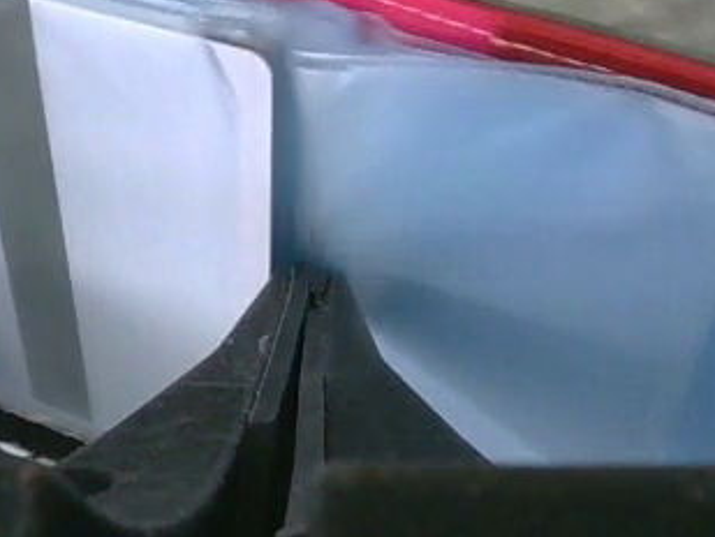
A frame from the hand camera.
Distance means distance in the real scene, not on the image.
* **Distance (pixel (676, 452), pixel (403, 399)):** 60 millimeters
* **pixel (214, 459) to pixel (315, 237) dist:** 64 millimeters
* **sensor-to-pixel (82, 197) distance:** 152 millimeters
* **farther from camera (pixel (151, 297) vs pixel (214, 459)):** pixel (151, 297)
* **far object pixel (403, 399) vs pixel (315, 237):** pixel (315, 237)
